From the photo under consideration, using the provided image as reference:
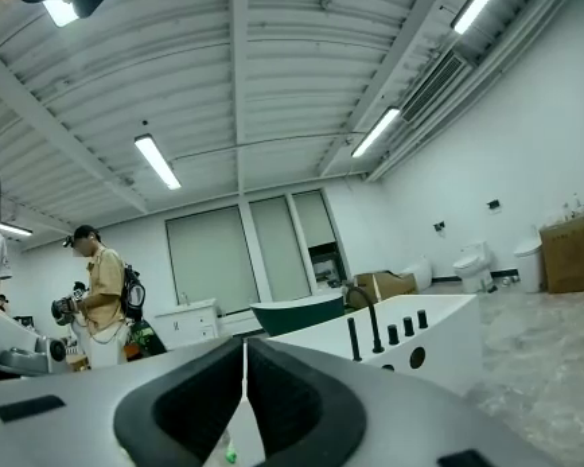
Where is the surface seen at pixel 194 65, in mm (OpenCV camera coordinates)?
(-779, -1515, 1345)

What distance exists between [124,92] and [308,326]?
320.8cm

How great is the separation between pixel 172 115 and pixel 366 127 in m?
2.913

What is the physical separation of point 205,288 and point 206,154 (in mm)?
2458

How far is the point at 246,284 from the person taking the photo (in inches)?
146.81

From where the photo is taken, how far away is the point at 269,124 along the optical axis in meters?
2.530

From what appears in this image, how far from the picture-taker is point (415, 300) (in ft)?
4.875

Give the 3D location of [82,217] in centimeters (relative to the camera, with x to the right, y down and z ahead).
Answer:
(-405.5, -34.0, 265.9)

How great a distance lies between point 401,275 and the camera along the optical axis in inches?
127.40

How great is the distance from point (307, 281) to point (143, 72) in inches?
157.55

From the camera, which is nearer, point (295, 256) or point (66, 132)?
point (66, 132)

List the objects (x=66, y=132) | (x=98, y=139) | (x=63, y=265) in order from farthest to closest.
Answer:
(x=63, y=265), (x=98, y=139), (x=66, y=132)

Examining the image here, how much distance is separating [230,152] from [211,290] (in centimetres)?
249.3

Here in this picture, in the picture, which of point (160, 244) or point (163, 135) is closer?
point (163, 135)

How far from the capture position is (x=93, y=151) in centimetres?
159.7

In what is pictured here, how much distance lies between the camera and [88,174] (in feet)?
6.064

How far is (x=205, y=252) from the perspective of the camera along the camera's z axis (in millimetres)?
3647

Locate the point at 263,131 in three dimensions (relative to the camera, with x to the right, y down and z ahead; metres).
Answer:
(-0.356, -1.422, 2.622)

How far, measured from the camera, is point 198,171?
2969 mm

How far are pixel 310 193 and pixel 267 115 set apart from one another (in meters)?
2.379

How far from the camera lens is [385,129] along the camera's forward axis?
11.187 ft

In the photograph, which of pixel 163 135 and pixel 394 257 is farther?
pixel 394 257

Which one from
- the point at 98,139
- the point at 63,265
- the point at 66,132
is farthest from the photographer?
the point at 63,265
